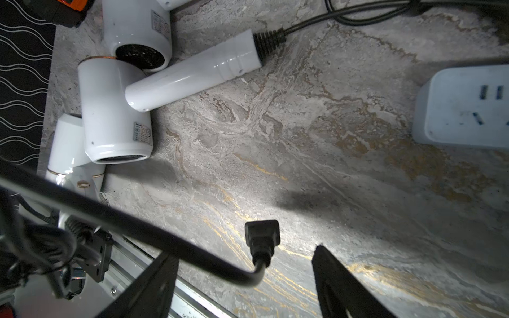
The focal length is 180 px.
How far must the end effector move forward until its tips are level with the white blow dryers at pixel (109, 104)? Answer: 15.7cm
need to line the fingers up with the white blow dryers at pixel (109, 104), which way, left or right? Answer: left
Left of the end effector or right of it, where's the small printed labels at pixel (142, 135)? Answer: left
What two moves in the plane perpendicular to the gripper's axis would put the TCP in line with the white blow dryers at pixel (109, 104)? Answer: 16.9cm left, then 4.3cm up
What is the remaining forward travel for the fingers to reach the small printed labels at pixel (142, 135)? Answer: 15.7cm
